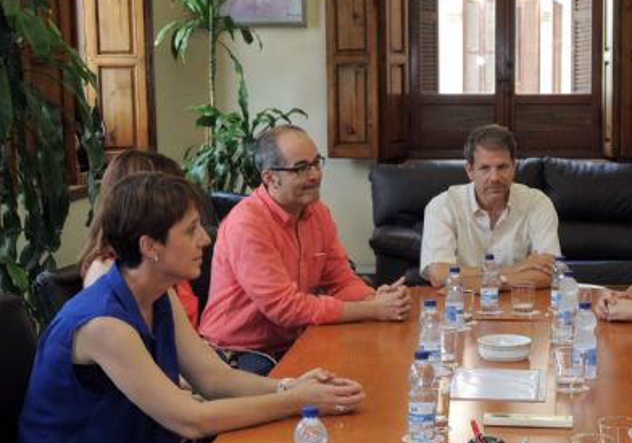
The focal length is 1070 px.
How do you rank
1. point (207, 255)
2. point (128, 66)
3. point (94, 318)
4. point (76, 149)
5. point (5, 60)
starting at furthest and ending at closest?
1. point (128, 66)
2. point (76, 149)
3. point (207, 255)
4. point (5, 60)
5. point (94, 318)

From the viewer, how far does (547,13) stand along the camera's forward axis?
7472 millimetres

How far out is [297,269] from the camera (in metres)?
3.61

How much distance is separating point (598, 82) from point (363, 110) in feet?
5.61

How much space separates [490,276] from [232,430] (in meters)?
1.64

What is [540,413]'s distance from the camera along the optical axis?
2.26 metres

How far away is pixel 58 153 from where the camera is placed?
11.0 ft

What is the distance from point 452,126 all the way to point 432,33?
0.68 metres

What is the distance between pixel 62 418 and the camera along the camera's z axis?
2.31 meters

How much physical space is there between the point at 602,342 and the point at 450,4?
4.95m

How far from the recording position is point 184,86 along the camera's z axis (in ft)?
24.5

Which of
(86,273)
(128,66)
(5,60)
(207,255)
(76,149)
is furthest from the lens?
(128,66)

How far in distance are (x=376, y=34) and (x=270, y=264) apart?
4.05 meters

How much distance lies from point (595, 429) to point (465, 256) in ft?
6.85

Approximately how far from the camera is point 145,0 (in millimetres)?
6603

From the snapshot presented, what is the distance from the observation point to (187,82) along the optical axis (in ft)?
24.5

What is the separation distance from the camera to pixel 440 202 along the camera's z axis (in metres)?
4.24

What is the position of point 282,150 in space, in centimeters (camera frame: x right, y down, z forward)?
(-11, -23, 345)

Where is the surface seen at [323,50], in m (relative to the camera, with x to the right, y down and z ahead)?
(0.05, -1.19, 7.43)

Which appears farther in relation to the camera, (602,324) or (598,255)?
(598,255)

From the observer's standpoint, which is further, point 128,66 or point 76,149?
point 128,66

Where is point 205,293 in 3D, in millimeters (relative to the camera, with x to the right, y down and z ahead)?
(-406, 268, 3965)
